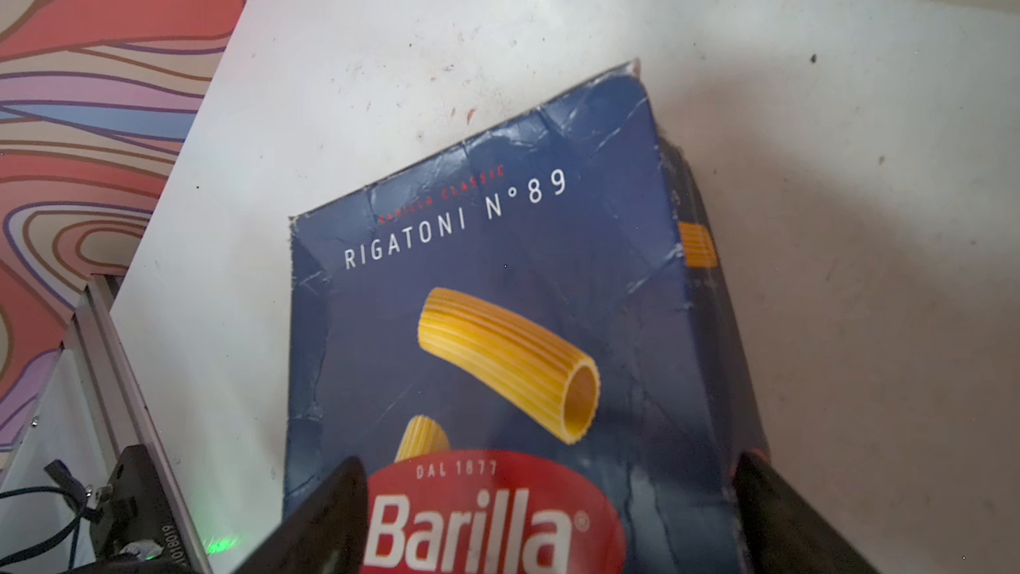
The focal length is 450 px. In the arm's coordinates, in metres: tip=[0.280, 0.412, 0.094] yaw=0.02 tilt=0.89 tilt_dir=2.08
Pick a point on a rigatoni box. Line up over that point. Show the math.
Rigatoni box: pixel (516, 354)
Spot straight below the gripper: (553, 471)
Error right in the picture ≈ -0.010 m
Error up in the picture ≈ 0.024 m
Picture right, in the arm's axes = (cos(yaw), sin(yaw)) = (cos(0.02), sin(0.02)) = (1.000, 0.020)
Picture up, in the arm's axes = (-sin(yaw), cos(yaw)) = (-0.020, 1.000)
Move = error right * picture right + error up * picture up = -0.010 * (1.000, 0.020) + 0.024 * (-0.020, 1.000) = (-0.010, 0.024) m
Target = tip + move = (0.280, 0.412) + (-0.010, 0.024) = (0.270, 0.436) m
Length of the move = sqrt((-0.010)^2 + 0.024^2) = 0.026 m
Lined up to begin with (within 0.02 m)? 0.026 >= 0.02, so no
